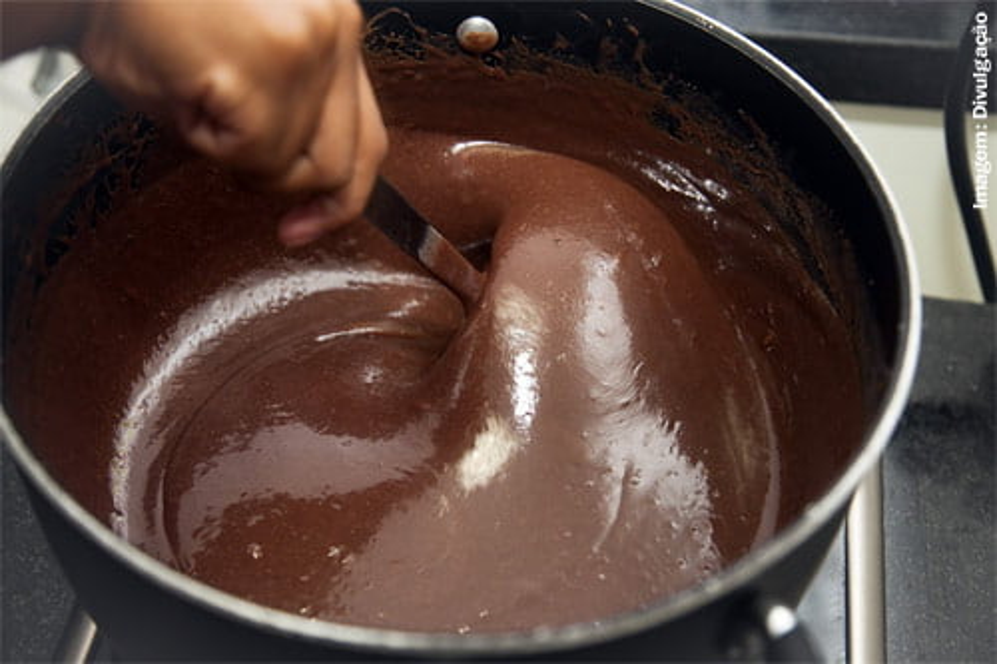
The camera is separated from the spoon @ column 421, row 242 by 502mm.
The distance of pixel column 780, row 427 from the spoon @ column 421, row 242 is about 126mm.
From pixel column 280, row 377 to pixel column 308, row 527 it is 74mm.
From where the picture was taken, pixel column 780, row 427 is about 510mm away.
The depth at pixel column 308, row 527 is 474mm.
The distance from the camera to pixel column 280, row 377 comes out to 533mm.
